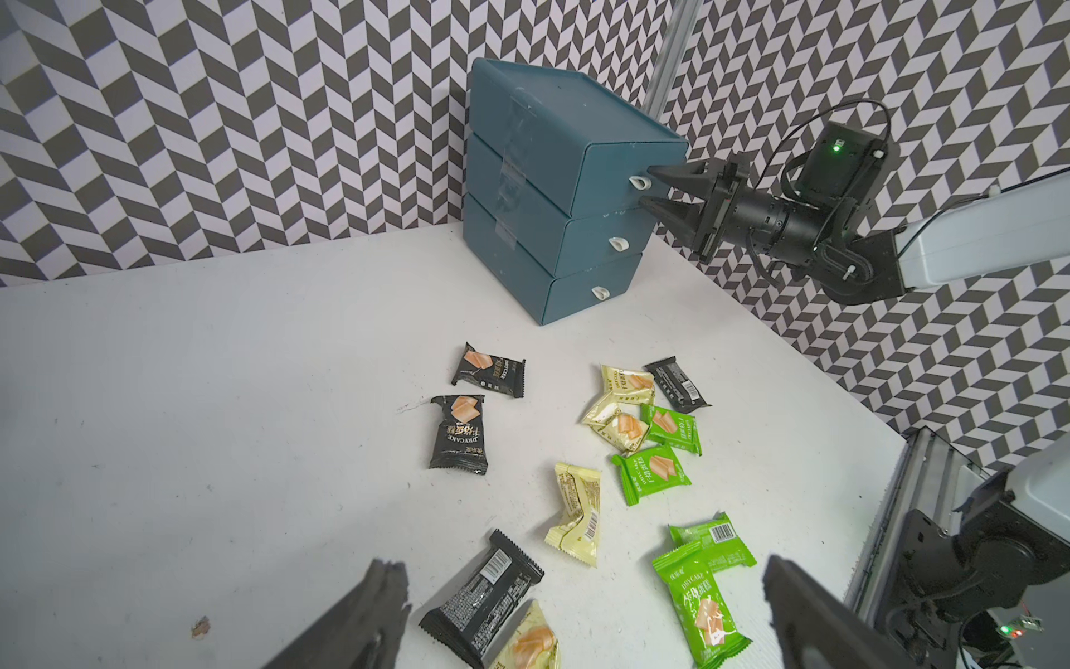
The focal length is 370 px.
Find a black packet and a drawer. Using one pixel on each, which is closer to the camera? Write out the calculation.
Black packet: pixel (496, 372), depth ~ 44.2 cm
Drawer: pixel (570, 135), depth ~ 38.3 cm
Depths: 38.3 < 44.2
Answer: drawer
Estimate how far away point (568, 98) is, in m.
0.456
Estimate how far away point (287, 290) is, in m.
0.449
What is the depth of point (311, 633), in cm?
6.8
